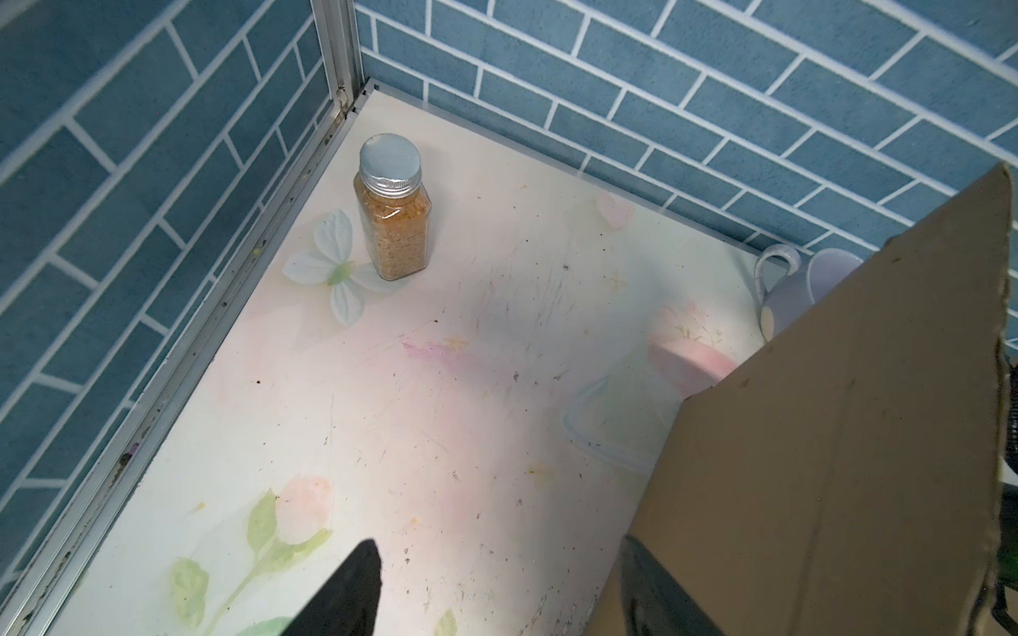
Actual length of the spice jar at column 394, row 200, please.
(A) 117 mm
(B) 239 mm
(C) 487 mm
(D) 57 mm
A

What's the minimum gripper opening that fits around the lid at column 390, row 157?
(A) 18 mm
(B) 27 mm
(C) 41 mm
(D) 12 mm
C

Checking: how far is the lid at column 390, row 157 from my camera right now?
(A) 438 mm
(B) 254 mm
B

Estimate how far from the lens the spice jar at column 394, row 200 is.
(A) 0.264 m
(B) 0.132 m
A

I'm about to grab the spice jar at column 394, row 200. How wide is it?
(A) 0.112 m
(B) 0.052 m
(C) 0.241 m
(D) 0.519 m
B

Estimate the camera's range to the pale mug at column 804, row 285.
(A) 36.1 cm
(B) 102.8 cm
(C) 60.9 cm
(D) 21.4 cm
A

